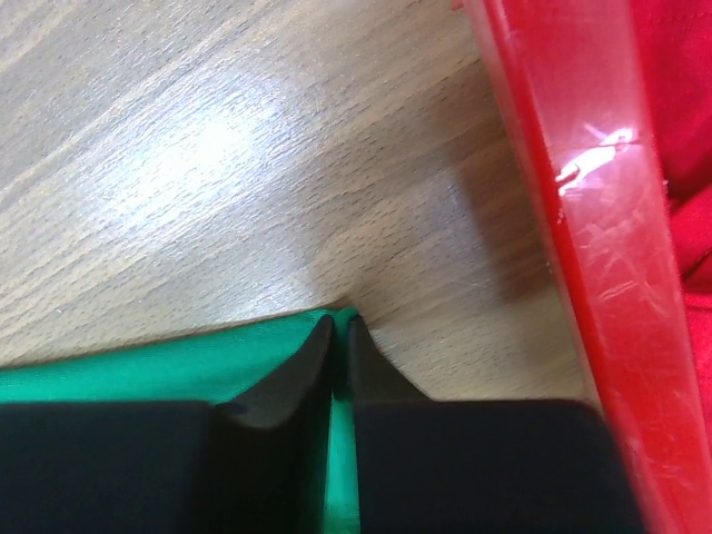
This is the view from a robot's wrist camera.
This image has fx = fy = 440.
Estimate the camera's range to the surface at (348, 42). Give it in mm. The distance between the lens and the surface at (348, 42) is 116 mm.
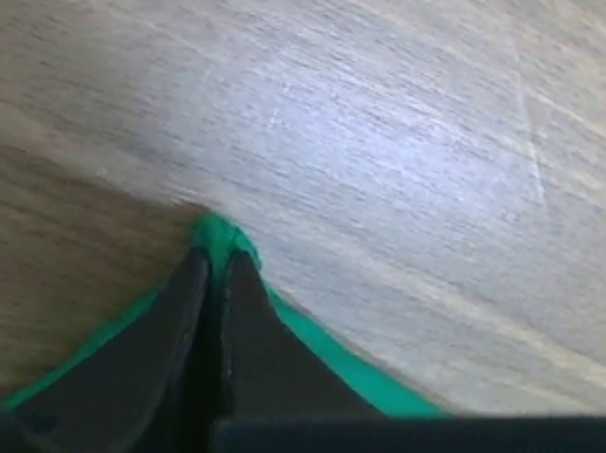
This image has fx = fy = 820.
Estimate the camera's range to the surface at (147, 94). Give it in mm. The distance between the lens and the surface at (147, 94) is 142 mm.
